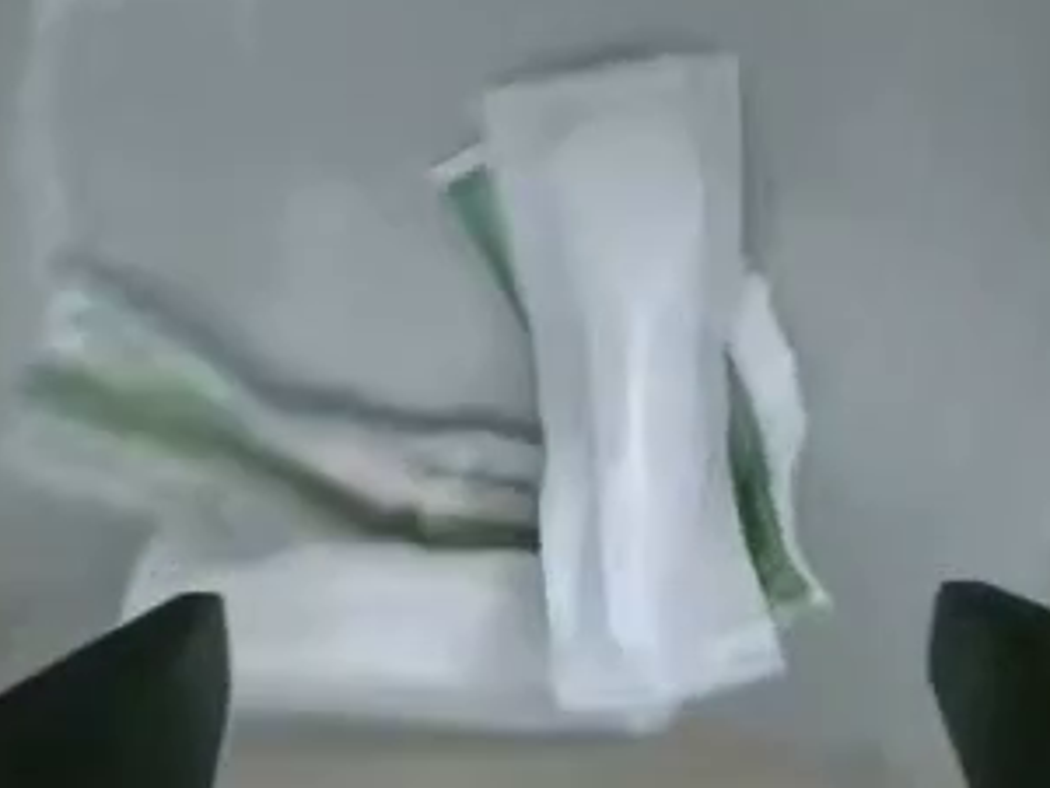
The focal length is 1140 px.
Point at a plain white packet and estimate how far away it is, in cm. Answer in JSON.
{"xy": [610, 138], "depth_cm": 14.4}
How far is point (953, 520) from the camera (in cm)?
17.4
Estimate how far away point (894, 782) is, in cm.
19.8
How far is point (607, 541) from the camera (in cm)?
15.8
